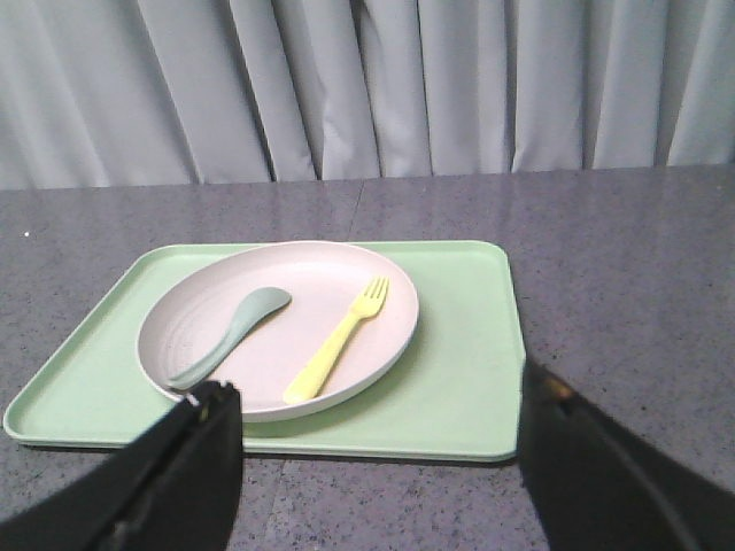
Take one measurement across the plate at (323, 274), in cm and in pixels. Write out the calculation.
Actual size ≈ 22.0 cm
Edges: (144, 372), (416, 291)
Apparent size = √((416 − 144)² + (372 − 291)²) = 284 px
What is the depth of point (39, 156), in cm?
82.3
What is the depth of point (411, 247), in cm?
58.4
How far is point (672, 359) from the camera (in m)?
0.423
